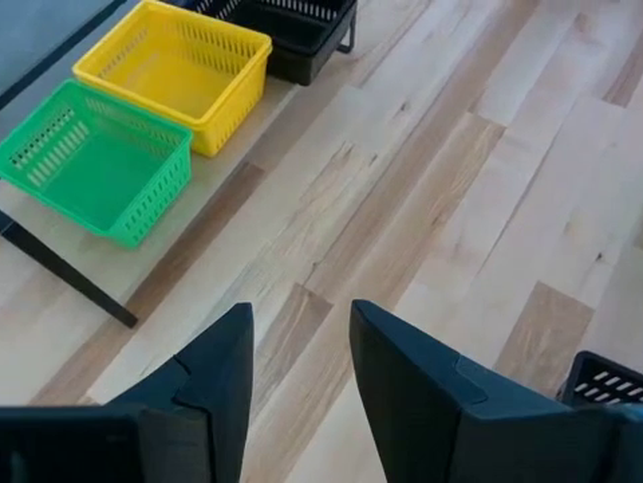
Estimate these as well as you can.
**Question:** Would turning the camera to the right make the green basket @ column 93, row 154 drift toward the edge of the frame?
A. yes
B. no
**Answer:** A.

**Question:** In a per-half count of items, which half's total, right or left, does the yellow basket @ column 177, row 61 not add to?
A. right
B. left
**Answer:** A.

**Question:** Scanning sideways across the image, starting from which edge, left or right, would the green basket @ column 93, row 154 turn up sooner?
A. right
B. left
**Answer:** B.

